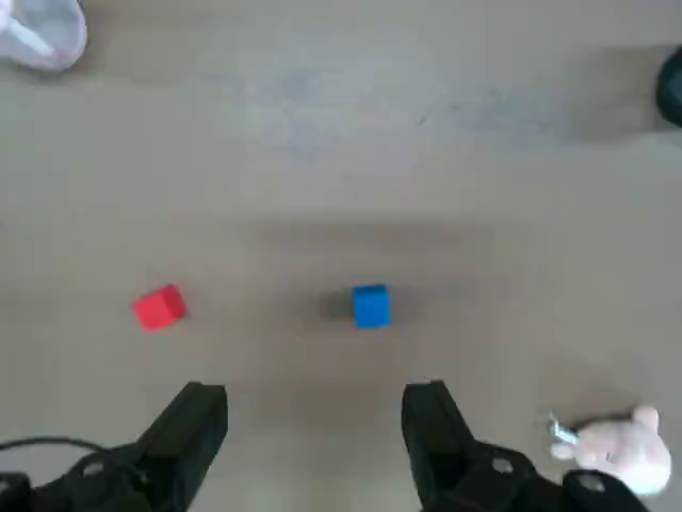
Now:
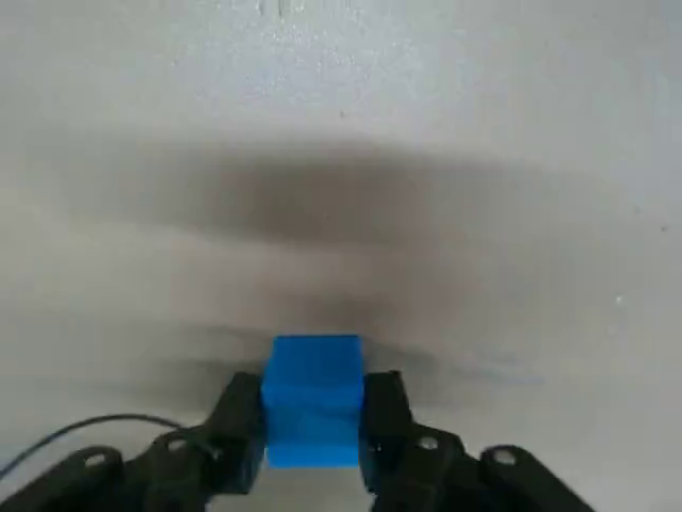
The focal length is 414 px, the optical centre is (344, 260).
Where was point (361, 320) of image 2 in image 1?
[387, 276]
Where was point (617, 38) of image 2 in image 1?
[456, 173]
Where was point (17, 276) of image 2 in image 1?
[266, 274]
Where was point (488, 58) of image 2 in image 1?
[416, 184]
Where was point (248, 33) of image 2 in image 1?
[341, 187]
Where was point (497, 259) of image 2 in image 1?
[432, 248]
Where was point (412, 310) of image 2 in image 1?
[405, 271]
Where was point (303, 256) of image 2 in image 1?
[364, 255]
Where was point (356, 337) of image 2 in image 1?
[386, 283]
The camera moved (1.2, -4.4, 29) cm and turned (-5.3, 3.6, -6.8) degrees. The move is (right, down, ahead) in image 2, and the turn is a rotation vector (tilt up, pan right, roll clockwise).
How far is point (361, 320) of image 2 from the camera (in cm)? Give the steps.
Same point in image 1: (387, 276)
Lens distortion: small
Without the rotation = (387, 276) rotated by (5.3, -3.6, 6.8) degrees = (361, 241)
Shift in y = 241 − 320 = -79 px
Pixels from centre = 241 − 260 = -19 px
Depth = (focal length × move down − pixels from centre × move ahead) ÷ shift = (414 × (-4.4) − (-19) × 29) ÷ (-79) = (-1821.6 − (-551)) ÷ (-79) = -1270.6 ÷ (-79) = 16.1 cm
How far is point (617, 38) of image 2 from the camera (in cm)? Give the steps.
Same point in image 1: (456, 173)
Lens distortion: small
Without the rotation = (456, 173) rotated by (5.3, -3.6, 6.8) degrees = (443, 146)
Shift in x = 443 − 617 = -174 px
Pixels from centre = 443 − 344 = 99 px
Depth = (focal length × move right − pixels from centre × move ahead) ÷ shift = (414 × 1.2 − 99 × 29) ÷ (-174) = (496.8 − 2871) ÷ (-174) = -2374.2 ÷ (-174) = 13.6 cm
